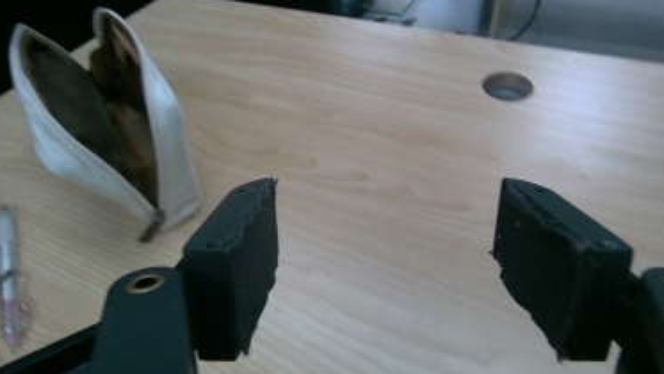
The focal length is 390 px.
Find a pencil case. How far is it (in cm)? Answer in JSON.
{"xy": [123, 88], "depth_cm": 40.2}
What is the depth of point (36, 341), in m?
0.259
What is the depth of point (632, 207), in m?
0.284
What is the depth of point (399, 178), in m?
0.322
